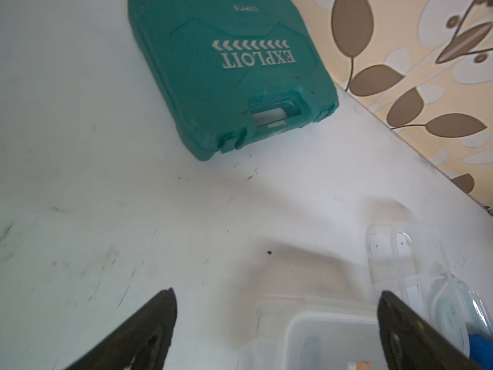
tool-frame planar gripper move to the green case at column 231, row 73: Left: 52 mm, up: 88 mm.
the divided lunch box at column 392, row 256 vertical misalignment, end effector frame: Down: 185 mm.
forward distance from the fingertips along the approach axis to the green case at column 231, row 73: 204 mm.
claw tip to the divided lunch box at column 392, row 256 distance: 350 mm.
